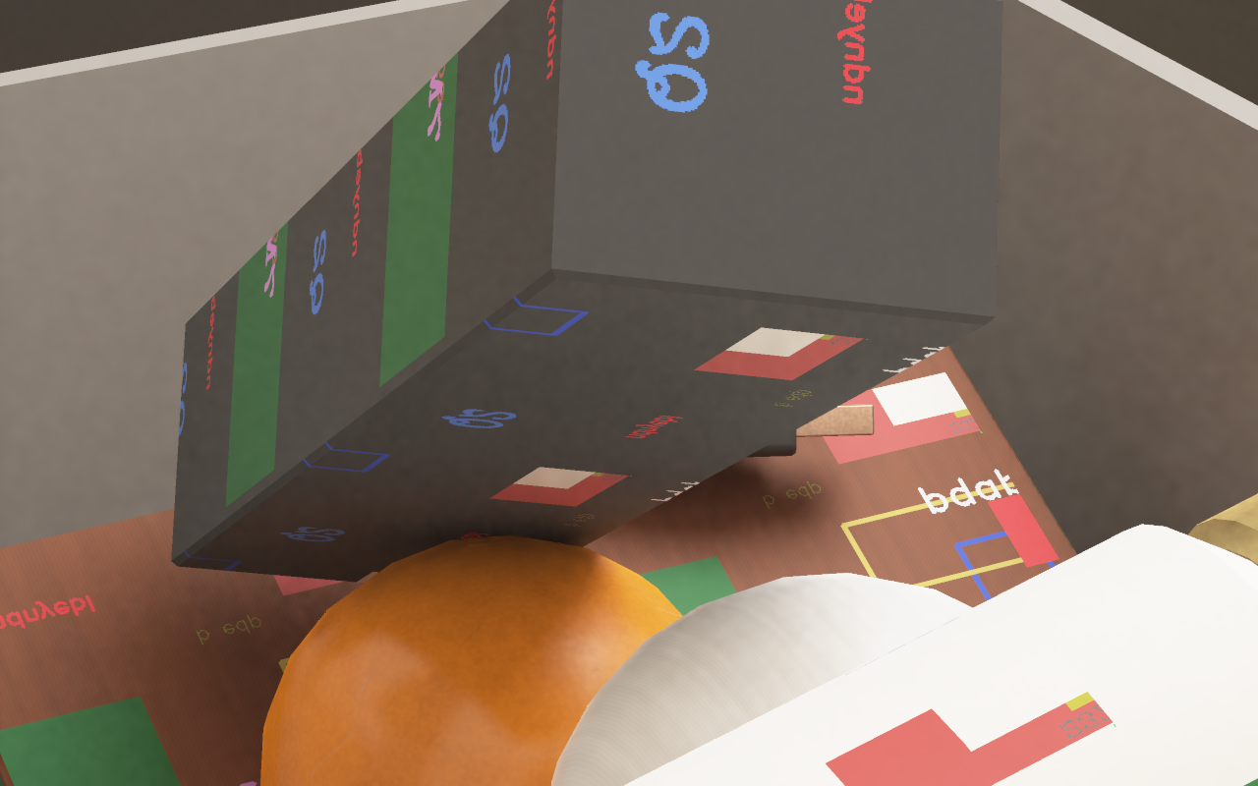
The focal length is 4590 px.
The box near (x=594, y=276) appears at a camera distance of 46 cm.
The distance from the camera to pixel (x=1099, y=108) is 71 cm.
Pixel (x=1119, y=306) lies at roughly 72 cm from the camera.
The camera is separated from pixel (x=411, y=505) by 59 cm.
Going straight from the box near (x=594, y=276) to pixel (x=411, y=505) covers 13 cm.
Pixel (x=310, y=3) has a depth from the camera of 88 cm.
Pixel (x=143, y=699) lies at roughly 64 cm from the camera.
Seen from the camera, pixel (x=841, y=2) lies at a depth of 47 cm.
